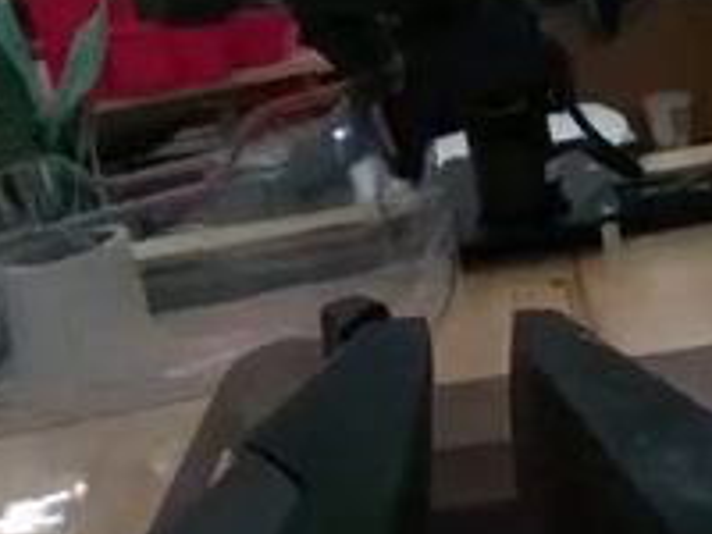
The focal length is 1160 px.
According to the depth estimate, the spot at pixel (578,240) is 76.7 cm from the camera.
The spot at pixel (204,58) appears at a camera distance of 243.6 cm.
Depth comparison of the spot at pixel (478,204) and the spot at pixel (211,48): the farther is the spot at pixel (211,48).
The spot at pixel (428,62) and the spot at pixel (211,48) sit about 205.5 cm from each other.
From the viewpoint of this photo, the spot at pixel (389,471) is 7.4 cm away.
